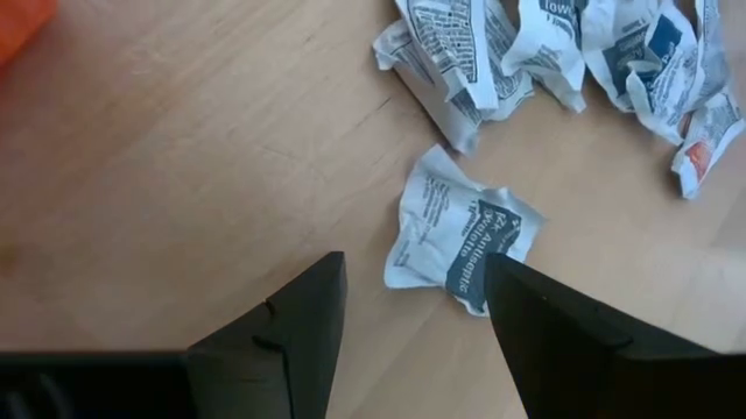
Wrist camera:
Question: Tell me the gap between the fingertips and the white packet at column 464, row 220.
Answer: 0.026 meters

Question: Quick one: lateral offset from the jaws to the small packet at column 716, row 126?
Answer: Right by 0.145 meters

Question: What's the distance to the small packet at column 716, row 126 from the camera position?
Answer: 0.171 meters

